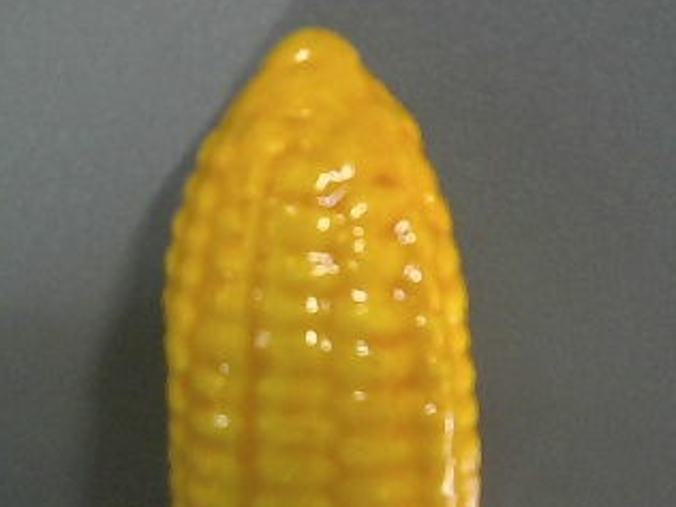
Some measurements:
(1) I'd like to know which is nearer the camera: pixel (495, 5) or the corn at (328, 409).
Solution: the corn at (328, 409)
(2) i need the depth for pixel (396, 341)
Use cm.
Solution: 12.3 cm
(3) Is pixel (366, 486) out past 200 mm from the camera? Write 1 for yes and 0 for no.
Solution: 0
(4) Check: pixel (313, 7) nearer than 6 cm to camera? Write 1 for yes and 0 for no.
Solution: 0
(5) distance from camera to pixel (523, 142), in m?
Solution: 0.148 m
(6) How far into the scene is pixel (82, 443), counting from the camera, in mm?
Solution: 154 mm
